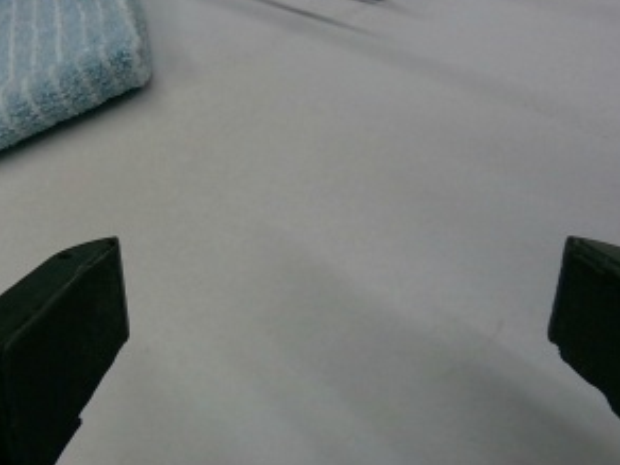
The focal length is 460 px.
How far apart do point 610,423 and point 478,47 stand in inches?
5.99

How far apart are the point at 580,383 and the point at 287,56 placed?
180mm

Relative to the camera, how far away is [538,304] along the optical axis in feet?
0.44

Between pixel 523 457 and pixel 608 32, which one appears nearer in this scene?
pixel 523 457

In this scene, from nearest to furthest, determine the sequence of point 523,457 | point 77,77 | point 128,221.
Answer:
point 523,457 < point 128,221 < point 77,77

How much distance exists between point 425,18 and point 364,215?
0.12m

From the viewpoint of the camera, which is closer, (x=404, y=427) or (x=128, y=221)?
(x=404, y=427)

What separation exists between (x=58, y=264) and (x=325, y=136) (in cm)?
12.8

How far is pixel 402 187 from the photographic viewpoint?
0.542 feet

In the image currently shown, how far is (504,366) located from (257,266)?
0.08 meters

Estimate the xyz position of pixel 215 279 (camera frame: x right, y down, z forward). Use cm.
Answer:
(-3.3, 1.6, 15.8)

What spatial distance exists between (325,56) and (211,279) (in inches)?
4.82

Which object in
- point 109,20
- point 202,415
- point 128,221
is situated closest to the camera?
point 202,415

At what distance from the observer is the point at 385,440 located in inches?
4.75

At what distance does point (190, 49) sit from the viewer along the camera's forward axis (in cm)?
24.5

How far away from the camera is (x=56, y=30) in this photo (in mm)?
241

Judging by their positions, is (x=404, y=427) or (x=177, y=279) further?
(x=177, y=279)

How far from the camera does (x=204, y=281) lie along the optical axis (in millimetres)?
159

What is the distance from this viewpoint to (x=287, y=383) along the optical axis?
13.4cm

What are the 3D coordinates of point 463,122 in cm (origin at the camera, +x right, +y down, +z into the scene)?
(5.9, -4.2, 17.7)

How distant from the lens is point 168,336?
15.0cm

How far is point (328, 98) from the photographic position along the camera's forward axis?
200mm

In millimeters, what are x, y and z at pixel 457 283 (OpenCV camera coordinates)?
(44, 15, 141)
